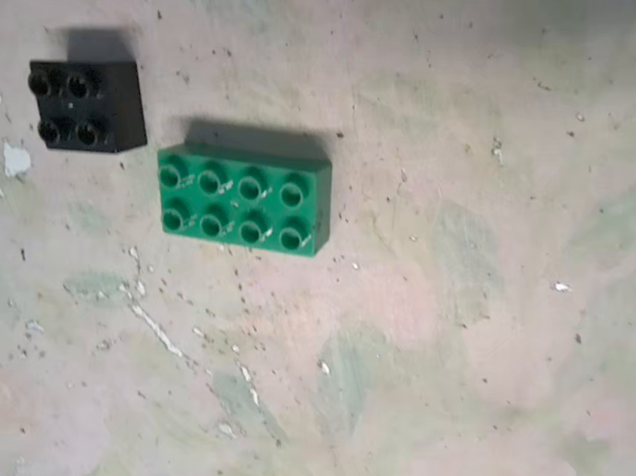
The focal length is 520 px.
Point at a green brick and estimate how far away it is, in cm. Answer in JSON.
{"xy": [247, 199], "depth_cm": 19.4}
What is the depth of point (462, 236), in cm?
20.8
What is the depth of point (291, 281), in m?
0.229
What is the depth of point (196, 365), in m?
0.253
